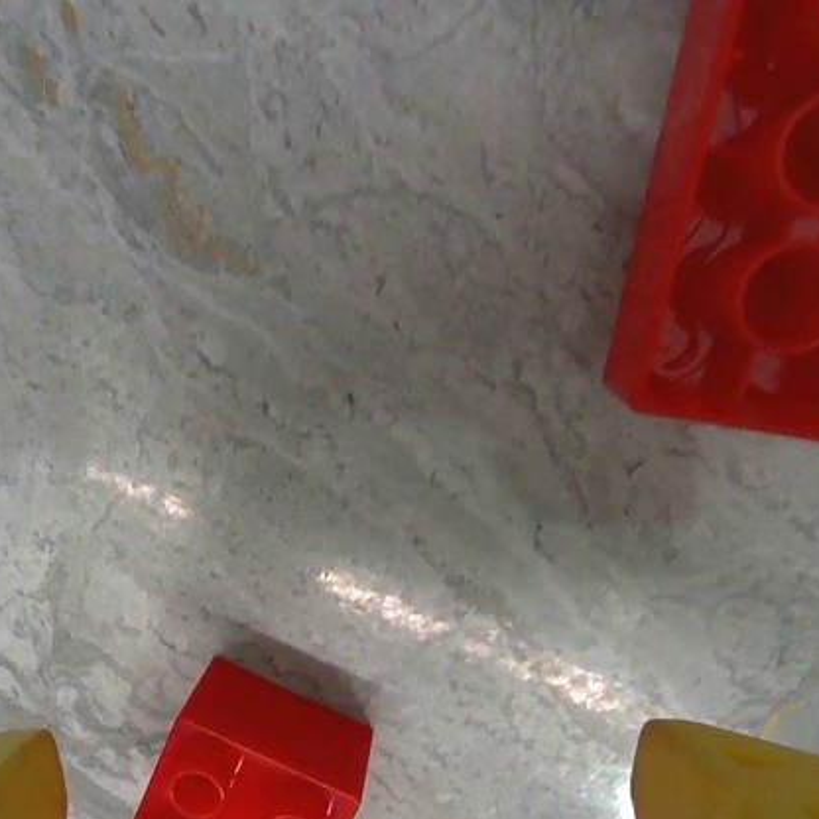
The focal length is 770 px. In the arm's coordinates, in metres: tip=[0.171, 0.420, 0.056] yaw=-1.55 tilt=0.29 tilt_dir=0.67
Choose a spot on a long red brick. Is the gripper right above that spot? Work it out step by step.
Long red brick: pixel (782, 217)
Spot straight below the gripper: (387, 634)
Gap right in the image ≈ 0.049 m
Gap up in the image ≈ 0.064 m
Image right, in the arm's axes = (cos(yaw), sin(yaw)) = (cos(-1.55), sin(-1.55)) = (0.021, -1.000)
Image up, in the arm's axes = (-sin(yaw), cos(yaw)) = (1.000, 0.021)
Move = gap right × image right + gap up × image up = 0.049 × (0.021, -1.000) + 0.064 × (1.000, 0.021) = (0.065, -0.048) m
Target = tip + move = (0.171, 0.420) + (0.065, -0.048) = (0.236, 0.372) m
Distance to move = √(0.065² + (-0.048)²) = 0.081 m
Lined up (within 0.02 m)? 0.081 ≥ 0.02, so no
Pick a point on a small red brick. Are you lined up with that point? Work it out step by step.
Small red brick: pixel (251, 818)
Spot straight below the gripper: (387, 634)
Gap right in the image ≈ -0.020 m
Gap up in the image ≈ -0.025 m
Image right, in the arm's axes = (cos(yaw), sin(yaw)) = (cos(-1.55), sin(-1.55)) = (0.021, -1.000)
Image up, in the arm's axes = (-sin(yaw), cos(yaw)) = (1.000, 0.021)
Move = gap right × image right + gap up × image up = -0.020 × (0.021, -1.000) + (-0.025) × (1.000, 0.021) = (-0.025, 0.019) m
Target = tip + move = (0.171, 0.420) + (-0.025, 0.019) = (0.146, 0.439) m
Distance to move = √((-0.025)² + 0.019²) = 0.031 m
Lined up (within 0.02 m)? 0.031 ≥ 0.02, so no
